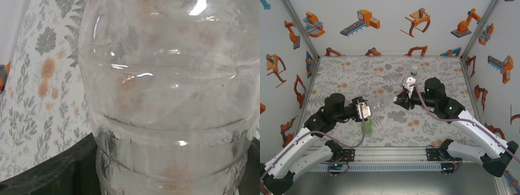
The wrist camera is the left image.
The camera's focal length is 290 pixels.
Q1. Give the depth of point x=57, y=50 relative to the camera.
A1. Point x=57, y=50 sits about 22.9 inches away.

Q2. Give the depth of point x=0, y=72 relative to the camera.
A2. Point x=0, y=72 sits about 27.7 inches away.

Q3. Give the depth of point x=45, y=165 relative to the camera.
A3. Point x=45, y=165 sits about 4.0 inches away.

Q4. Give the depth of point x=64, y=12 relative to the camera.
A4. Point x=64, y=12 sits about 23.2 inches away.

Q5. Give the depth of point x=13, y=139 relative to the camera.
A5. Point x=13, y=139 sits about 24.4 inches away.

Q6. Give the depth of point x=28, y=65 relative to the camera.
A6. Point x=28, y=65 sits about 24.9 inches away.

